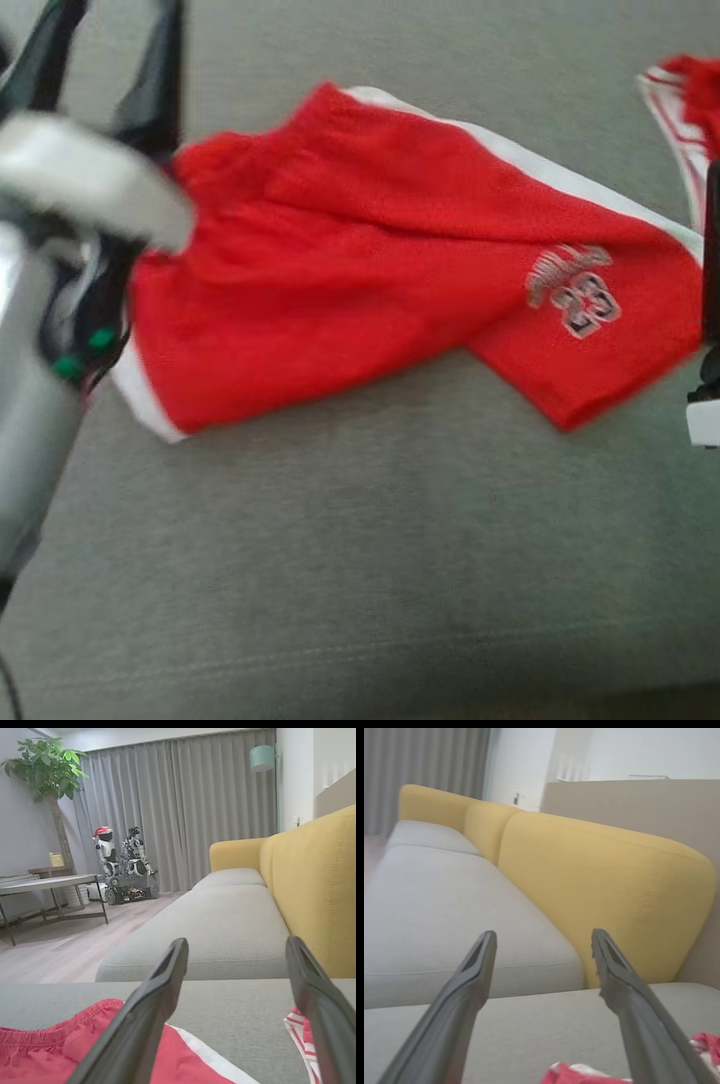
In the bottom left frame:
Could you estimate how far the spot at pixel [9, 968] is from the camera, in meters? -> 1.75 m from the camera.
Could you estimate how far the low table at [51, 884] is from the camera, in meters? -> 2.16 m from the camera.
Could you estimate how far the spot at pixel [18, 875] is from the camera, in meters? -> 2.84 m from the camera.
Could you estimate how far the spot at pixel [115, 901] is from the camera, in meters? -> 3.52 m from the camera.
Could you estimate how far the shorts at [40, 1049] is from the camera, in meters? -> 0.30 m from the camera.
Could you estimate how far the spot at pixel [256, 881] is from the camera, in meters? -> 1.73 m from the camera.
